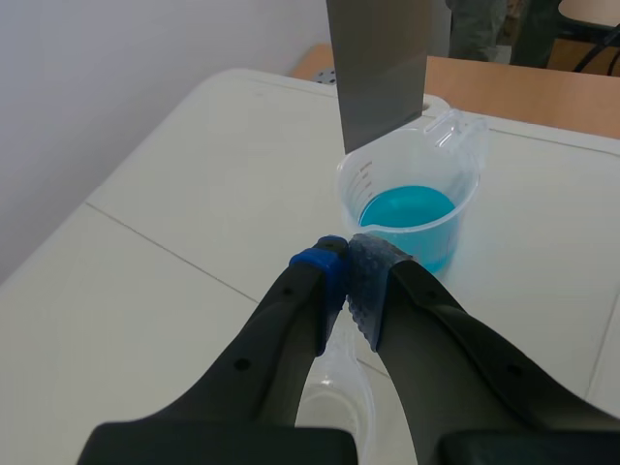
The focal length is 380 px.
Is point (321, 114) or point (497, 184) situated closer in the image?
point (497, 184)

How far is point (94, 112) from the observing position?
57.9 cm

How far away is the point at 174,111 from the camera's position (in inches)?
20.95

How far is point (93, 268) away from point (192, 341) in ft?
0.533

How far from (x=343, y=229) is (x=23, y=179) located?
18.73 inches

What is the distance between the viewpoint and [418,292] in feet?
0.263

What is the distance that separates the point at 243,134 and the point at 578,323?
1.261ft

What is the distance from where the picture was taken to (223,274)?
35.6 cm

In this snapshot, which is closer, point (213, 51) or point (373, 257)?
point (373, 257)

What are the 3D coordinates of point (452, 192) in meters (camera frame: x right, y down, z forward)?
(0.110, -0.038, 0.299)

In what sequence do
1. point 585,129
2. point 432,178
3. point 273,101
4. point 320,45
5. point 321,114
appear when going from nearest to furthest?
point 432,178, point 321,114, point 273,101, point 585,129, point 320,45

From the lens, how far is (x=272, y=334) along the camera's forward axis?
6.7cm

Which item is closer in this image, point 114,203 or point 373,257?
point 373,257

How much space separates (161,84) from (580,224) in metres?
0.646

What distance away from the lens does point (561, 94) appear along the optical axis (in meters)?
0.670

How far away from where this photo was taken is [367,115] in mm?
169

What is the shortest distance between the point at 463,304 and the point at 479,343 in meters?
0.239

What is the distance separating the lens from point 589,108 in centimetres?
63.6

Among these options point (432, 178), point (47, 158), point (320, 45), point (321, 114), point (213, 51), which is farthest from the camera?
point (320, 45)

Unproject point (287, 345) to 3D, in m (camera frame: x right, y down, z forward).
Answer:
(-0.005, 0.018, 0.067)

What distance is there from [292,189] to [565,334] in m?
0.264

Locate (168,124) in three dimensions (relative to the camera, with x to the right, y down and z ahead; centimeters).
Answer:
(-19.8, -15.8, 51.7)

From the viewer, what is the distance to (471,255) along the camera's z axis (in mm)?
304
